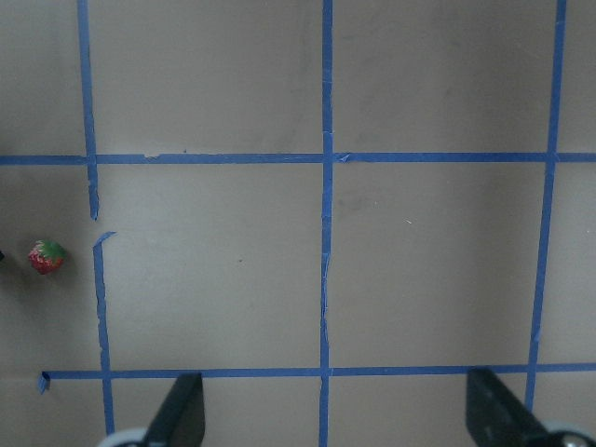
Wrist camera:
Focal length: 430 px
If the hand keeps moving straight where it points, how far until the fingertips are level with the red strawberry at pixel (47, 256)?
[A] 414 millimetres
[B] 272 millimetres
[B]
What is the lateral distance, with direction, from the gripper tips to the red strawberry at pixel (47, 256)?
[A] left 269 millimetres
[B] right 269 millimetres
[A]
